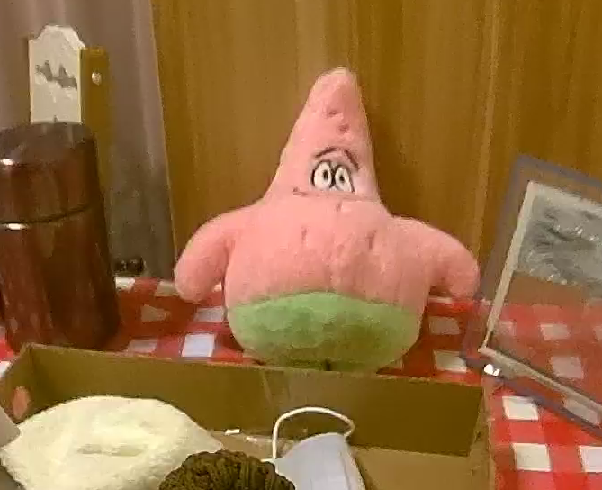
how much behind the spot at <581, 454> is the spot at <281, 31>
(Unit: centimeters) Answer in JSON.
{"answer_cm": 11.2}
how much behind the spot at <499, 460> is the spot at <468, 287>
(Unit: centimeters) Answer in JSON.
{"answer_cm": 8.5}
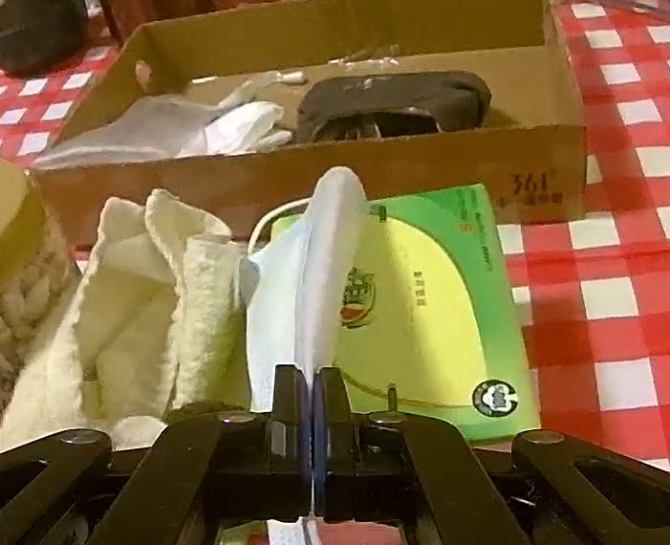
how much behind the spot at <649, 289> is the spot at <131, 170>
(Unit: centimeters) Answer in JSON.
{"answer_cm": 6.1}
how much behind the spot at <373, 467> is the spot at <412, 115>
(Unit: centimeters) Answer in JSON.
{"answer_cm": 29.3}
